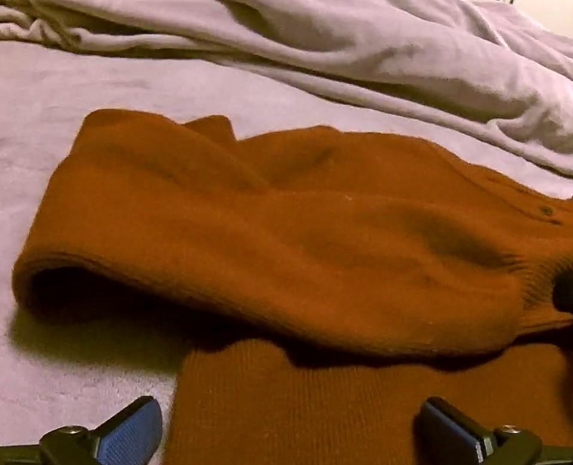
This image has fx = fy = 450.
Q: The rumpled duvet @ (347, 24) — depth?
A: In this image, the depth of the rumpled duvet @ (347, 24) is roughly 477 millimetres.
